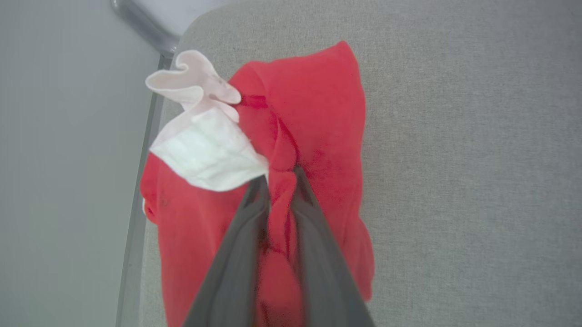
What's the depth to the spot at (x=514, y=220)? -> Somewhere near 19.0 centimetres.
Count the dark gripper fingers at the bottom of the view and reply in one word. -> Two
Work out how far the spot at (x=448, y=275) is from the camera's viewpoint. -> Depth: 19.1 centimetres.
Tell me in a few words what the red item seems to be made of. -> Soft, thin fabric
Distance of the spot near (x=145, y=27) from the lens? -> 51.3 centimetres or so.
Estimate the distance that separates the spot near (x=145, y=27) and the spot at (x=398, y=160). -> The distance is about 62.2 centimetres.
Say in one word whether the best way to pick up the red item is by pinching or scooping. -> Pinching
